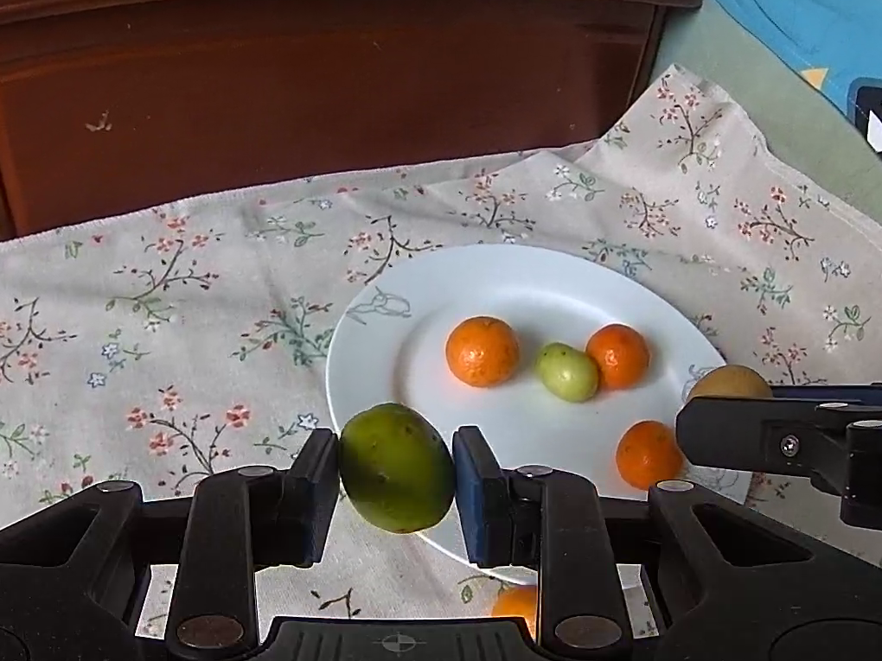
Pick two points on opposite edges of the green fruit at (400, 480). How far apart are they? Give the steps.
True span ~ 3.1 cm
Edge pixels: (373, 407), (419, 530)
Apparent span = sqrt((419 - 373)**2 + (530 - 407)**2) = 131 px
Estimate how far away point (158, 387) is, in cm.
27.8
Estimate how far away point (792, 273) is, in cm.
37.0
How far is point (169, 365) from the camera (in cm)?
28.8
